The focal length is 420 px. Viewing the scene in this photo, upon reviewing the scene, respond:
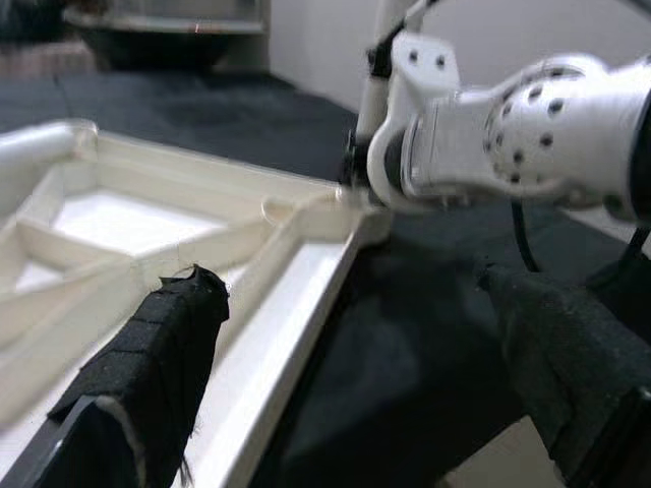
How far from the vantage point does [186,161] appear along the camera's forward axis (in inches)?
14.61

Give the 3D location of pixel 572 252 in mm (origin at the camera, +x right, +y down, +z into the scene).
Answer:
(245, 8, 406)

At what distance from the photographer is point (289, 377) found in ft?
0.715

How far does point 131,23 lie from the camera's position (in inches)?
33.25

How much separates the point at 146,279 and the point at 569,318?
0.700ft

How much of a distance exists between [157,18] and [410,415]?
37.66 inches

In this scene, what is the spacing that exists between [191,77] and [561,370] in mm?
910

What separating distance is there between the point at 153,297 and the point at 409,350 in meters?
0.205

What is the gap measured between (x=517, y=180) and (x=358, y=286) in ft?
0.459

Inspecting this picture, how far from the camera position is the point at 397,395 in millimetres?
232

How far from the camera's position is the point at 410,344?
0.860ft

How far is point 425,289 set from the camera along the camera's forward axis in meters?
0.309

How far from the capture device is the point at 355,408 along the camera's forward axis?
0.221 m

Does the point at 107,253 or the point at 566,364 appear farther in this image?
the point at 107,253

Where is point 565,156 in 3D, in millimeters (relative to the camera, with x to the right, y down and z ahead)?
(101, -37, 171)

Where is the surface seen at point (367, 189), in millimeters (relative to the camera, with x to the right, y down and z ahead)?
(33, -44, 330)

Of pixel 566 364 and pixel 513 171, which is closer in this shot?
pixel 566 364

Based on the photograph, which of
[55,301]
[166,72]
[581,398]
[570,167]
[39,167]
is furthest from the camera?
[166,72]

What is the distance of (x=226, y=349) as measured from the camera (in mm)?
241

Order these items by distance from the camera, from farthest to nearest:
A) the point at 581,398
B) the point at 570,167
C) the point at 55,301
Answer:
1. the point at 55,301
2. the point at 570,167
3. the point at 581,398

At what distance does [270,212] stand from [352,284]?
0.093 meters

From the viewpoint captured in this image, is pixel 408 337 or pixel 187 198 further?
pixel 187 198

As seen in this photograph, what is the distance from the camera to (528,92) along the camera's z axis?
185 mm
